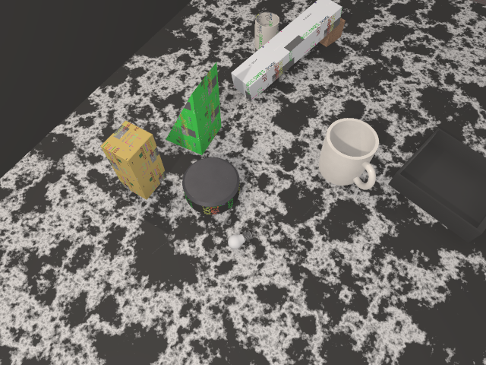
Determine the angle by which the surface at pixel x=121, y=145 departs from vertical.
~90 degrees
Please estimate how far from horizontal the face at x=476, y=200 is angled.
~0 degrees
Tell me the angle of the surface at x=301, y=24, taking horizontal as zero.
~10 degrees
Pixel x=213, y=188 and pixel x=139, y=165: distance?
~4.2 inches
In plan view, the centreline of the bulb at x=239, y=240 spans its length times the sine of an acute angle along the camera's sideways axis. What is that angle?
~63 degrees
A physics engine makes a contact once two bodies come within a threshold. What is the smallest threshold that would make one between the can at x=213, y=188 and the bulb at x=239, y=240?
~1.6 inches
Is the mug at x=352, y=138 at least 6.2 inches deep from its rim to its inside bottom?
No
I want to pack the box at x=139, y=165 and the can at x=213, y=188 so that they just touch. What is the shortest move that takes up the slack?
~1.4 inches
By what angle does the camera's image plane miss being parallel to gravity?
~60 degrees
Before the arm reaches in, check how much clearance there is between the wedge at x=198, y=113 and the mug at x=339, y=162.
~6.8 inches
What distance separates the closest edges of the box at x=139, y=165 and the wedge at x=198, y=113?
~2.2 inches
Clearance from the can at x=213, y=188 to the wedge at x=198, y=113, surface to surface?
~1.1 inches
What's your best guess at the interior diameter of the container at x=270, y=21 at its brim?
~1.6 inches
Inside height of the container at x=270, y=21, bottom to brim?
~2.4 inches
